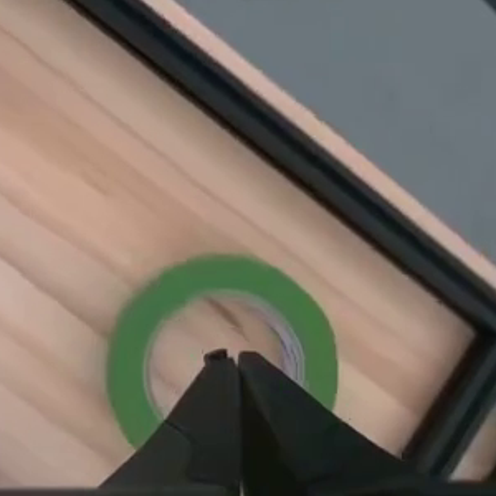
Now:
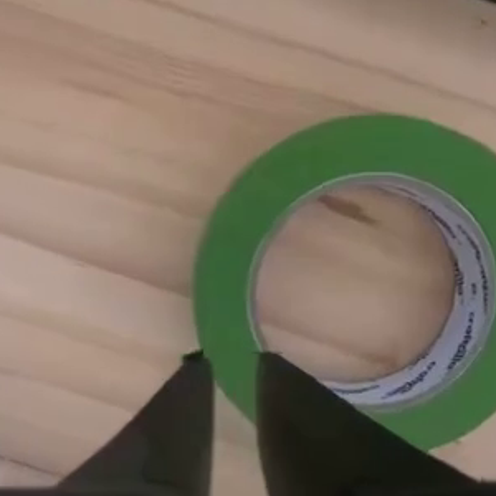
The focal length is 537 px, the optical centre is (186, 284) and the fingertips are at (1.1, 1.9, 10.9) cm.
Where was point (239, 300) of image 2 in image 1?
[140, 352]
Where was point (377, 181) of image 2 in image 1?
[248, 301]
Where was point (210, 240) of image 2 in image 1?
[134, 306]
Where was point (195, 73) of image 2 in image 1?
[160, 197]
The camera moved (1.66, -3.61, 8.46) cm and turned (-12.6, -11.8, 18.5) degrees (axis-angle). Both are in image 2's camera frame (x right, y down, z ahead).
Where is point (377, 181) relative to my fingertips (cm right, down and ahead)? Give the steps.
In image 1: (248, 301)
Lens distortion: small
Without the rotation = (248, 301) rotated by (12.6, 11.8, -18.5) degrees = (348, 140)
Shift in y = 140 - 181 = -41 px
Pixels from centre = 140 - 284 = -144 px
Depth = (focal length * move down - pixels from centre * move ahead) / shift = (537 * (-3.61) - (-144) * 8.46) / (-41) = (-1938.57 - (-1218.24)) / (-41) = -720.33 / (-41) = 17.6 cm
Right of the camera = (x - centre x) * depth / focal length = (377 - 186) * 17.6 / 537 = 6.3 cm
Down from the camera = (y - centre y) * depth / focal length = (181 - 284) * 17.6 / 537 = -3.4 cm
From the fingertips = (right, down, depth) - fingertips = (6.3, -3.4, 17.6) - (1.1, 1.9, 10.9) = (5.2, -5.3, 6.7) cm
Between the fingers? no
